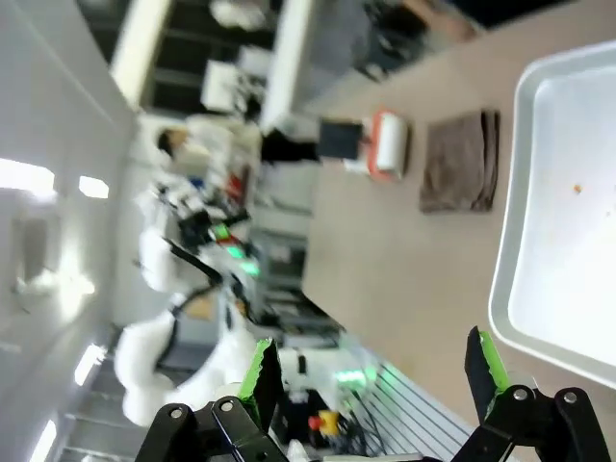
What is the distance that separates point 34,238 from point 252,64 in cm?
339.0

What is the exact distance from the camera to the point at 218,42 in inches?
210.81

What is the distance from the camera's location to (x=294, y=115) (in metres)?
1.715

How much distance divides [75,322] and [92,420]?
1.138m

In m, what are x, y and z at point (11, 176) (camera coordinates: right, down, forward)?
(-2.050, -0.459, 1.820)

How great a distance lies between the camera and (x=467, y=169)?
0.481 metres

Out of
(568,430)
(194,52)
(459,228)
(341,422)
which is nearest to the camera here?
(568,430)

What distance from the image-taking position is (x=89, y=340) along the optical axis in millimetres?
3901

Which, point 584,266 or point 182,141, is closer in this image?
point 584,266

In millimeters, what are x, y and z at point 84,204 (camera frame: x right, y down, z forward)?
(-2537, -435, 3520)

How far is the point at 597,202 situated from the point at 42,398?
12.176ft

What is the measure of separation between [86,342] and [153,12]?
5.271 metres

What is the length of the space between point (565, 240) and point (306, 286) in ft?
2.694

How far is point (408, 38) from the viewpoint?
1.919m

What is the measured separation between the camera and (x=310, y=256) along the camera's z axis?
1087mm

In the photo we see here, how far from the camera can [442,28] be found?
60.9 cm

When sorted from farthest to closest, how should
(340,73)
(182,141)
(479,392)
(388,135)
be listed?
(340,73)
(182,141)
(388,135)
(479,392)

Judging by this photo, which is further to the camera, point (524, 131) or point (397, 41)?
point (397, 41)

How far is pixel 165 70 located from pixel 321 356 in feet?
19.169

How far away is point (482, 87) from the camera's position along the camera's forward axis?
0.465m

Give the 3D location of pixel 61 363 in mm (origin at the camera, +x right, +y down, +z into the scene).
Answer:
(-2516, 1262, 2890)

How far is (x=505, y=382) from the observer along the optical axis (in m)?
0.090

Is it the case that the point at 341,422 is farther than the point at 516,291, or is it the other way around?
the point at 341,422
